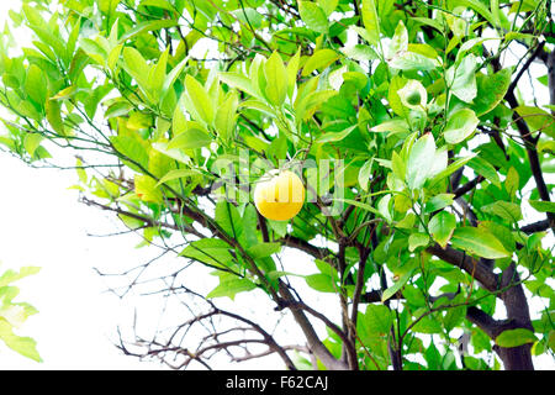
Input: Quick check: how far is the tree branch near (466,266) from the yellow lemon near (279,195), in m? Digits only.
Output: 0.62
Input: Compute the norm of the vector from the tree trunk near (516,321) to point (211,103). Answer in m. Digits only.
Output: 0.85
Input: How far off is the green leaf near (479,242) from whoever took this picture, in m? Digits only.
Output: 1.20
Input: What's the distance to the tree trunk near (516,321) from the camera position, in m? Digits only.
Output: 1.74
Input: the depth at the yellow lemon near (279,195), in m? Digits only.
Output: 1.19
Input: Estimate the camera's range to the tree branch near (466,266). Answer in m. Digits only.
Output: 1.69
